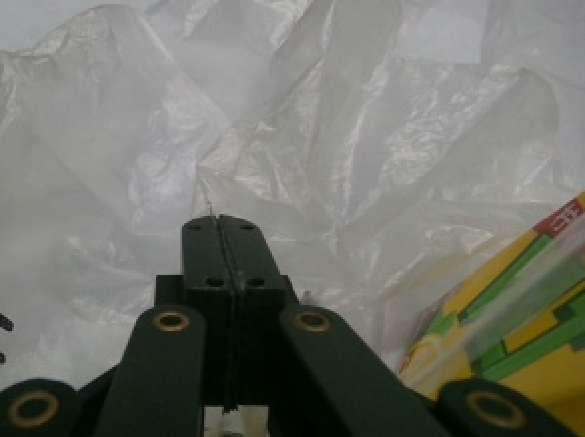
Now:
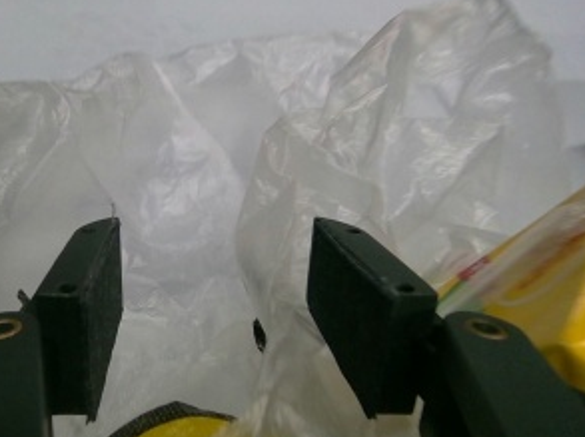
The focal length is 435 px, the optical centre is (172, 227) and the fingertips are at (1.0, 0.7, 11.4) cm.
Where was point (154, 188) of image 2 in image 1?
[145, 165]
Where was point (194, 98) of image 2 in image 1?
[187, 53]
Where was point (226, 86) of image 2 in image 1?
[222, 34]
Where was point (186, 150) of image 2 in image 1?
[181, 116]
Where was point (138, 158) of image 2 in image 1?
[122, 131]
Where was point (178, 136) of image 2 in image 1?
[171, 100]
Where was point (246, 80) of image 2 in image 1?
[241, 24]
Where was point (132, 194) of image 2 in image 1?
[117, 175]
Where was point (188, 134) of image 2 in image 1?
[182, 97]
